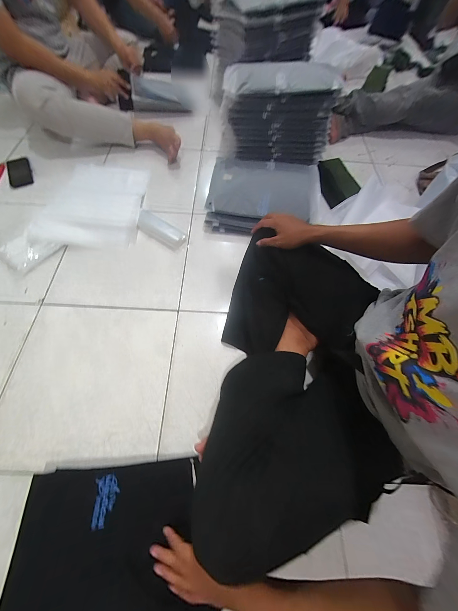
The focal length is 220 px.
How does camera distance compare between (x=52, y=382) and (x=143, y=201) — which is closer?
(x=52, y=382)

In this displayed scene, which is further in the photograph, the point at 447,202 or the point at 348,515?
the point at 348,515

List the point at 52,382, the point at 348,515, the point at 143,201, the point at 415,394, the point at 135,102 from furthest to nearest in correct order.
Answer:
the point at 135,102, the point at 143,201, the point at 52,382, the point at 348,515, the point at 415,394

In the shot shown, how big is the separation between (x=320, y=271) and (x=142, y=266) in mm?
541

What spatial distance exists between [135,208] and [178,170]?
292mm

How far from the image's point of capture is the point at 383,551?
1.407 ft

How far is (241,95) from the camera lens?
2.407ft

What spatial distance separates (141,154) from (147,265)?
0.58 m

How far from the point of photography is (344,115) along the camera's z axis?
38.95 inches

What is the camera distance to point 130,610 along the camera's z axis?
0.35 m

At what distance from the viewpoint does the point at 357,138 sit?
1066 millimetres

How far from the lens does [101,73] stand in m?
1.00

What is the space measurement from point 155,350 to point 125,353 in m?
0.08

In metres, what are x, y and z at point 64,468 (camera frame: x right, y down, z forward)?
(-0.357, 0.354, 0.472)

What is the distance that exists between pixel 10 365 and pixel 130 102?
1.24m

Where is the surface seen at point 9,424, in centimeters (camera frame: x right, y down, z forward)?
(-50.9, 27.4, 50.2)

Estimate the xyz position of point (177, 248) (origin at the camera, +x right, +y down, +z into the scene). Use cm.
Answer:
(-17.6, -19.2, 73.8)

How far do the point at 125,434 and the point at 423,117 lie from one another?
1794 millimetres

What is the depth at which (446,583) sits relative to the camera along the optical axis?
0.649 feet

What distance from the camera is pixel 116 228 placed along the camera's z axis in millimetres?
745

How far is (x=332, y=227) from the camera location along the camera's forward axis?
497 mm

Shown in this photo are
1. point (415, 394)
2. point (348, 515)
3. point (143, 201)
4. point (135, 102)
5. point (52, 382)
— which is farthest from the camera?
point (135, 102)

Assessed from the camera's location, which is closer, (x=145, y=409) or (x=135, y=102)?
(x=145, y=409)
